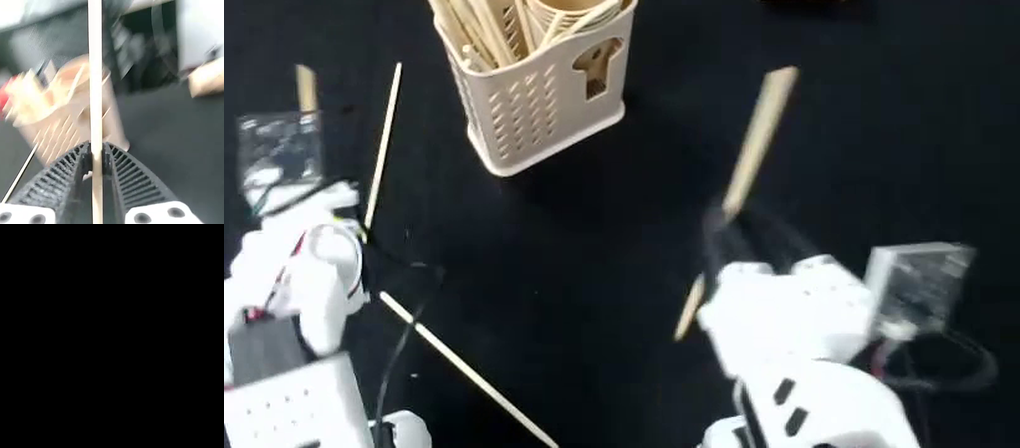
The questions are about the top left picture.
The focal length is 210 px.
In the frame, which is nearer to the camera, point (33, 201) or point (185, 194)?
point (33, 201)

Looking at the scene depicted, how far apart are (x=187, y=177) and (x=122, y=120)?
0.585 ft

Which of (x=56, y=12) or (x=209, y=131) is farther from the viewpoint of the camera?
(x=56, y=12)

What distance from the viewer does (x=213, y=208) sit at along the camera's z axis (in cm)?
27.8

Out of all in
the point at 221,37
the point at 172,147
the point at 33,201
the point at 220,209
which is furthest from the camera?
the point at 221,37

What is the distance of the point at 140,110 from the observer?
1.505 ft

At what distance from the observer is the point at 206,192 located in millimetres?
294

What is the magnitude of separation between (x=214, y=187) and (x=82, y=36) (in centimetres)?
66.7

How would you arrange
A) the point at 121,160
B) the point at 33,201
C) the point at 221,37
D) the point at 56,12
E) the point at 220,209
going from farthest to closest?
the point at 221,37 → the point at 56,12 → the point at 220,209 → the point at 121,160 → the point at 33,201

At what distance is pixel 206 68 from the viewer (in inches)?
17.73

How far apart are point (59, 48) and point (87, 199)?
0.651 metres

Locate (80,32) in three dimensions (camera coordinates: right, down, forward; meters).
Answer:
(-0.117, -0.290, 0.773)

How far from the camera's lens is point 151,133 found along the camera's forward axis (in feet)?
1.309

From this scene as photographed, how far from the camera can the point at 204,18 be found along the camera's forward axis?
1586 mm

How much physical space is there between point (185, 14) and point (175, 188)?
1.652m

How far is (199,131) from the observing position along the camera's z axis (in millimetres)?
372

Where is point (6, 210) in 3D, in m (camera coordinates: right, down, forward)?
(-0.037, 0.034, 0.074)

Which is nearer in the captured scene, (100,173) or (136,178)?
(136,178)

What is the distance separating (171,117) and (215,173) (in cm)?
13.5

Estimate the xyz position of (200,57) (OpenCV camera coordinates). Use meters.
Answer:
(0.748, -0.462, 1.807)

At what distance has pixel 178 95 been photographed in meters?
0.460

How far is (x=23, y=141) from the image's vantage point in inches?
19.91

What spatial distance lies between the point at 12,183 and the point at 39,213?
397 millimetres
